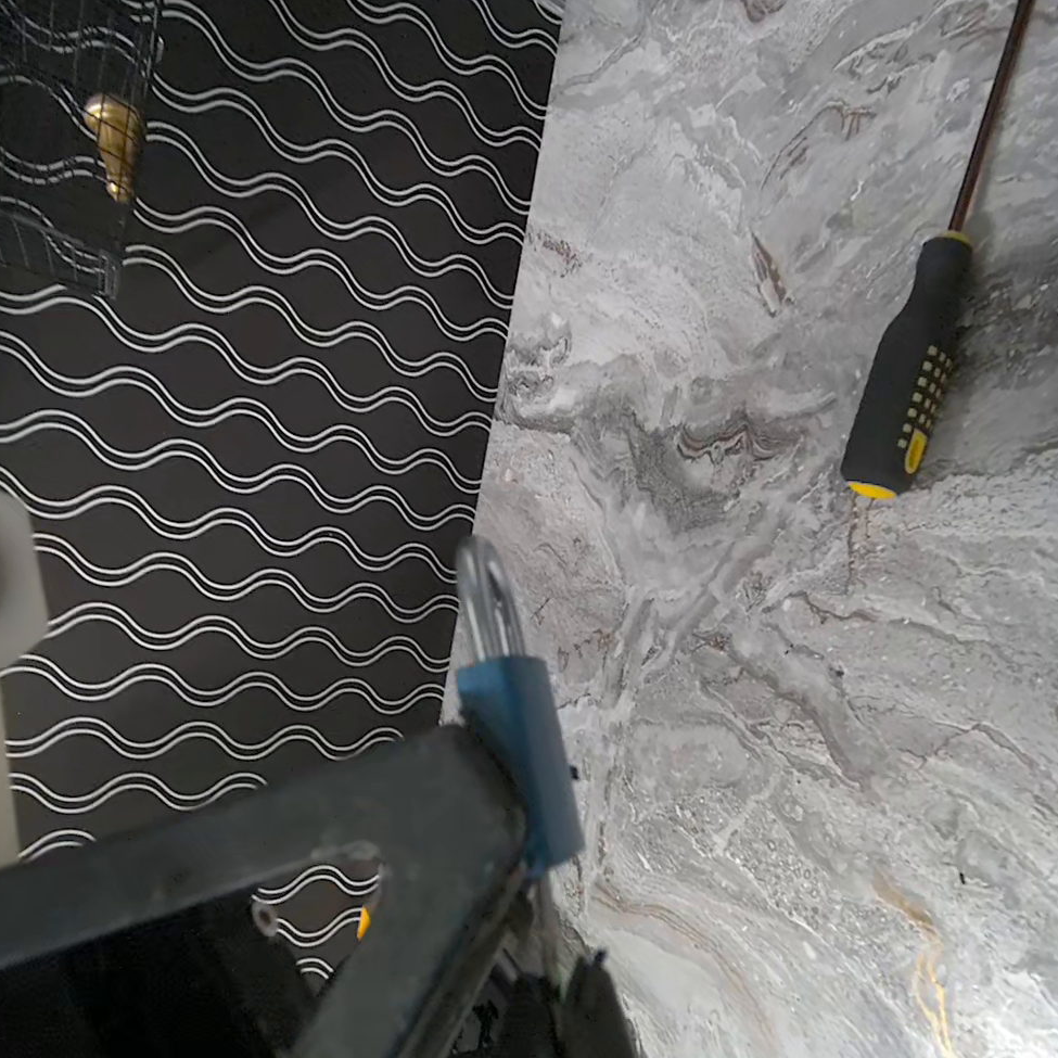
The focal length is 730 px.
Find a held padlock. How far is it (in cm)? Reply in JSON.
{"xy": [522, 754], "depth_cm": 8.7}
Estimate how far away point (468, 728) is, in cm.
8.6
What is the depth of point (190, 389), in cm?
55.4
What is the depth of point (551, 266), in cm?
56.0
